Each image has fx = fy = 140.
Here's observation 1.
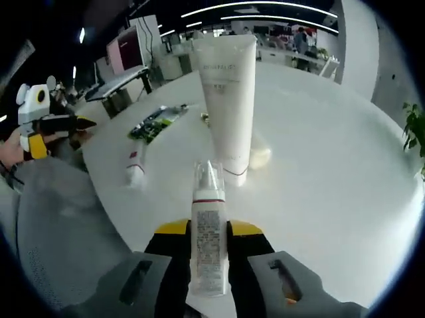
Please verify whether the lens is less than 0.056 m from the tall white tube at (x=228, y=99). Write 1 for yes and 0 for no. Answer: 0
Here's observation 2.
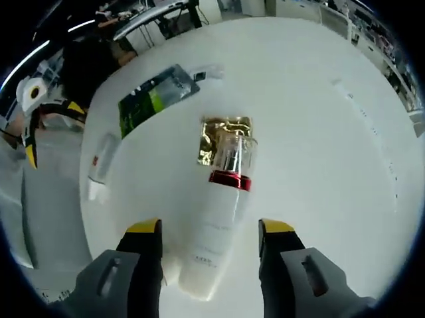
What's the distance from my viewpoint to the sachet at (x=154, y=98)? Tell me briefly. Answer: About 0.221 m.
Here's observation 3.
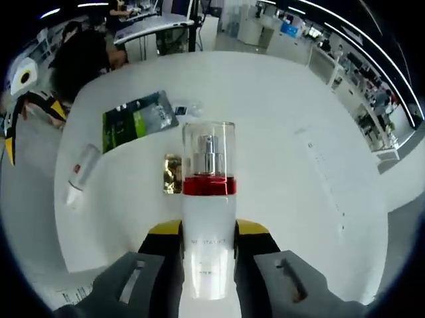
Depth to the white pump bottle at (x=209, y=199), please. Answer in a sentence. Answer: The depth is 0.086 m.
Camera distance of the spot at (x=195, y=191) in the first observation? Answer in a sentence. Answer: That's 0.118 m.
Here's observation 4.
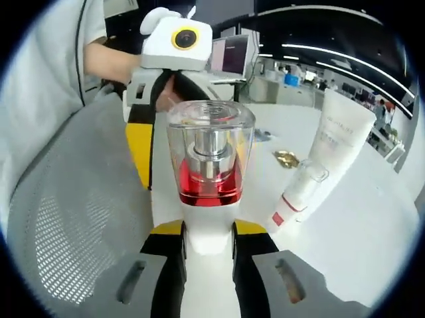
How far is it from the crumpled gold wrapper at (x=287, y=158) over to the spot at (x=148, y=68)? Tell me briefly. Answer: Roughly 0.332 m.
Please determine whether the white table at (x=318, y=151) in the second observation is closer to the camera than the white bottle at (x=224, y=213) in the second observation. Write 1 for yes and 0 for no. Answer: 0
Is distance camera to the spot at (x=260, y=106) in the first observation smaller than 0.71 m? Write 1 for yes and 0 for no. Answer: 1
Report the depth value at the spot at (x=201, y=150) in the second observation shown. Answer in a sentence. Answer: The camera is 0.171 m from the spot at (x=201, y=150) in the second observation shown.
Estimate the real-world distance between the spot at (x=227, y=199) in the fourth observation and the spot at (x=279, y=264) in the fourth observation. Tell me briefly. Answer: Around 0.049 m, point to point.
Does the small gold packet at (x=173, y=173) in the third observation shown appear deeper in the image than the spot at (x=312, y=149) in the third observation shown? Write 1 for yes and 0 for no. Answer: 0
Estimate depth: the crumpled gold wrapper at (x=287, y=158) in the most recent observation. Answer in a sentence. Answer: It's roughly 0.308 m from the lens.
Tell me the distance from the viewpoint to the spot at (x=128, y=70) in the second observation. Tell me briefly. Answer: Somewhere near 0.314 m.
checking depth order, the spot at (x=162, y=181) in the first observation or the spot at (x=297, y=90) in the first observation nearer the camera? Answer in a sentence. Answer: It's the spot at (x=162, y=181) in the first observation.
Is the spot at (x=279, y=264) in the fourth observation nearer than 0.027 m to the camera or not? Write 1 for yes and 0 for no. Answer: 0
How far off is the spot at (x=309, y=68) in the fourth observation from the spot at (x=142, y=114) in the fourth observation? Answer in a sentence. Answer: They're about 5.529 m apart.
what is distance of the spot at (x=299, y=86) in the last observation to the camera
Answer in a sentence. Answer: The camera is 2.409 m from the spot at (x=299, y=86) in the last observation.
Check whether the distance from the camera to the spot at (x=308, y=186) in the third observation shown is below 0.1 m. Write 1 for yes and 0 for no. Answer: 0
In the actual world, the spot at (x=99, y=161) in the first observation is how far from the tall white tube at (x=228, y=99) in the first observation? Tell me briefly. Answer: 0.380 m or so.
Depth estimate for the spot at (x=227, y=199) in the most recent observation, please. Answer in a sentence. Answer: I'd say 0.080 m.
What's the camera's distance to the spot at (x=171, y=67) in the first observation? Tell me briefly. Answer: Estimated at 2.958 m.
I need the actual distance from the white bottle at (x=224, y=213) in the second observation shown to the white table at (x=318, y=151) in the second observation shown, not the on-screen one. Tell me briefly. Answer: roughly 0.140 m
